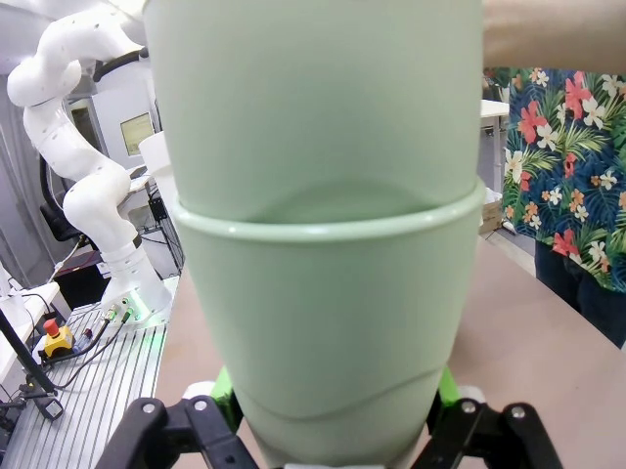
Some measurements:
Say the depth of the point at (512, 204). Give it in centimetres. 69.2 cm.
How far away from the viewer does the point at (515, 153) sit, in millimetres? 634 mm.
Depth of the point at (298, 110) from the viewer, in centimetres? 5.3 cm.
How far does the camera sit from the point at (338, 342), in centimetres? 7.1 cm.
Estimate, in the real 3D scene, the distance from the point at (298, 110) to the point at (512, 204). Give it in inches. 30.7 in.
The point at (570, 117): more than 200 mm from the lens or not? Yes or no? Yes.
